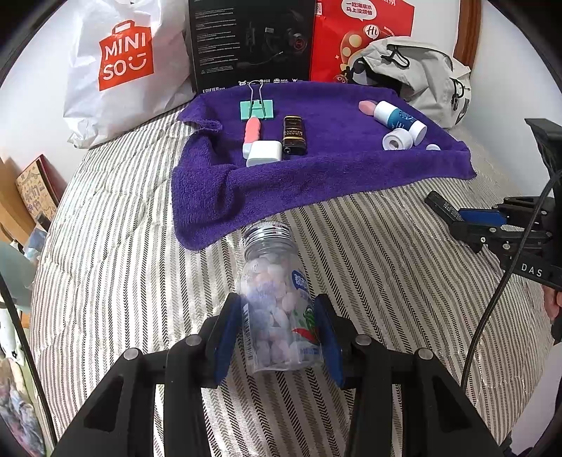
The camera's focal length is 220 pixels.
In this image, which is closer: the purple towel or the jar? jar
i wonder if the jar is wider than 0.02 m
(Y/N) Y
In the actual world, the jar at pixel (280, 330) is how far from the purple towel at pixel (219, 195) (m)? Digits only. 0.088
